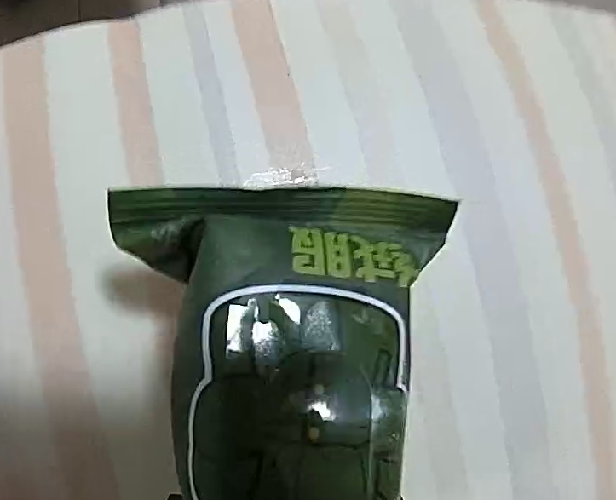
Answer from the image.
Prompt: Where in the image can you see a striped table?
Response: (534, 218)

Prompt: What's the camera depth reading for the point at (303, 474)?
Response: 7.8 cm

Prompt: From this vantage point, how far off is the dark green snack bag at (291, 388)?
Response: 8.2 cm

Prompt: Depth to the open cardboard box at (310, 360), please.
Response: I can't see the open cardboard box here.

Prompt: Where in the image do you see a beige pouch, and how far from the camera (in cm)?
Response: I can't see the beige pouch here.

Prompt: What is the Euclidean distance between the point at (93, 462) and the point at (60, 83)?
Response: 12.3 cm

